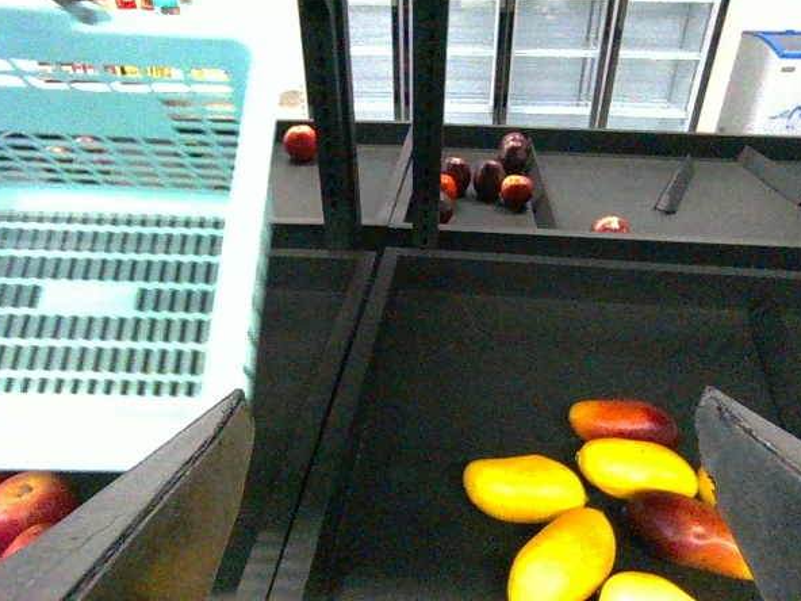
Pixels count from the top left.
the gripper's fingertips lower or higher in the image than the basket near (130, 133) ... Lower.
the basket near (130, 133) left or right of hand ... Left.
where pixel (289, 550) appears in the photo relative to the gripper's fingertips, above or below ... Below.
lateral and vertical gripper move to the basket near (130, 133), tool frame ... Left 247 millimetres, down 45 millimetres.
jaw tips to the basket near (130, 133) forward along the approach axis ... 368 millimetres.
